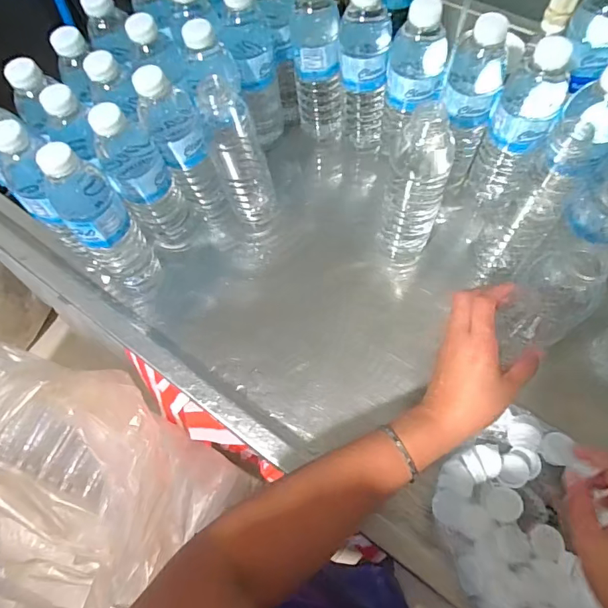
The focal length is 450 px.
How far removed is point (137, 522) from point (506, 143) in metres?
0.80

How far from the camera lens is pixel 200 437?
2.916 ft

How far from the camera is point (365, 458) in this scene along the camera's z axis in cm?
37.4

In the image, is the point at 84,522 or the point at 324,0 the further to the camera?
the point at 84,522

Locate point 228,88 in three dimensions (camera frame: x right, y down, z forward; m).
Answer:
(-0.089, -0.253, 0.527)

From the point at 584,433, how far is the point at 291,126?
0.56 metres

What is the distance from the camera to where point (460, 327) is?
403mm

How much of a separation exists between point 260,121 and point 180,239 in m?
0.19

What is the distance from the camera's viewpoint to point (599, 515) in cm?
33.1

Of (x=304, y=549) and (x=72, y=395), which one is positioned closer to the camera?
(x=304, y=549)

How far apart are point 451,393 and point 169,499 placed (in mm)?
656

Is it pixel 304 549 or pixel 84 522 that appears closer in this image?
pixel 304 549

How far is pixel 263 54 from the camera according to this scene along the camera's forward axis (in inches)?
21.04

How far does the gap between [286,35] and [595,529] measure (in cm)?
59.2

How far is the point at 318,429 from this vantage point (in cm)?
48.7

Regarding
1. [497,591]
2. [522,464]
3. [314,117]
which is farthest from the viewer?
[314,117]

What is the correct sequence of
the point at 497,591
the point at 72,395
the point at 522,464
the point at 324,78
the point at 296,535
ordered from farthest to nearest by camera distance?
1. the point at 72,395
2. the point at 324,78
3. the point at 522,464
4. the point at 497,591
5. the point at 296,535

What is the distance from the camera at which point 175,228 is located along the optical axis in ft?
1.96

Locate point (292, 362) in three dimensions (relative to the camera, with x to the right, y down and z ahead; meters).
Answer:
(-0.014, 0.070, 0.543)

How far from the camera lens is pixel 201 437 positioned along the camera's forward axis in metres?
0.89

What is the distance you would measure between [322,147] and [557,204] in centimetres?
34.5

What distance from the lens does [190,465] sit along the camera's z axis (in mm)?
923

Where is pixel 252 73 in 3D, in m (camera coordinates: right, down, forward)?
(-0.062, -0.278, 0.542)
